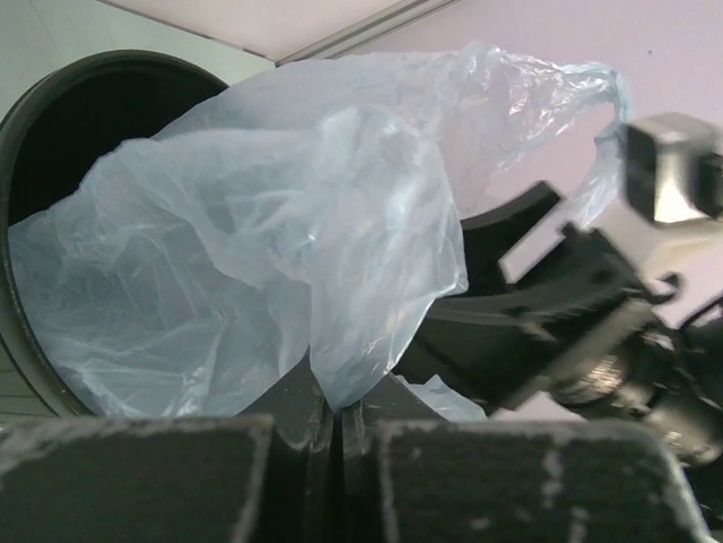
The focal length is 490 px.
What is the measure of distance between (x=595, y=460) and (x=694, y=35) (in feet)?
2.708

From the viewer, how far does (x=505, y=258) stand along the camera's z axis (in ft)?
0.900

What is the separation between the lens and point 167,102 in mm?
306

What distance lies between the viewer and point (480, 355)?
20.5cm

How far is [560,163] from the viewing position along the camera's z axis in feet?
2.477

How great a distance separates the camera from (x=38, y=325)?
0.207 meters

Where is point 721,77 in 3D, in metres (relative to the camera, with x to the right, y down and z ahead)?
(0.475, -0.256, 0.653)

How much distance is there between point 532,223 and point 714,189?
0.083 meters

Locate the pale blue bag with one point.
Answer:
[293,215]

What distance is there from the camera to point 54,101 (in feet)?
0.735

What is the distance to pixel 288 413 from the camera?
0.258ft

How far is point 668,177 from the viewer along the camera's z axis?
20.2 centimetres

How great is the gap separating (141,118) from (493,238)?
0.231 metres

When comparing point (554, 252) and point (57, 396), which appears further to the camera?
point (554, 252)

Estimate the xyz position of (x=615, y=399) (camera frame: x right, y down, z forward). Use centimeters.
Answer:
(12.0, 6.1, 23.2)

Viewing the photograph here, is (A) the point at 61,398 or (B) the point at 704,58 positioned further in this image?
(B) the point at 704,58

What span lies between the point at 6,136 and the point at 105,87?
0.076 metres

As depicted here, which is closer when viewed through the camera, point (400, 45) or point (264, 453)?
point (264, 453)
